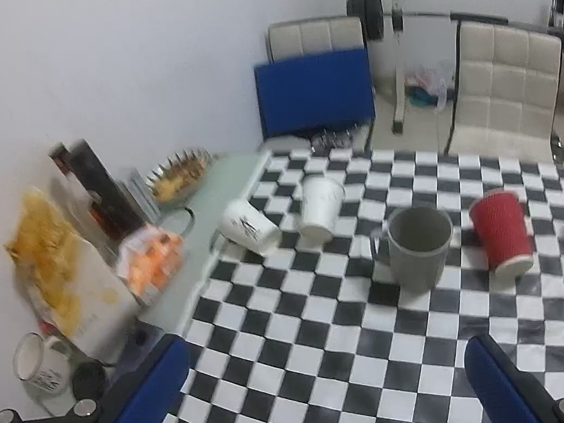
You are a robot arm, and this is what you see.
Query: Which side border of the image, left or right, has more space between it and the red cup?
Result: left
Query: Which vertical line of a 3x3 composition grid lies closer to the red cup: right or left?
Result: right
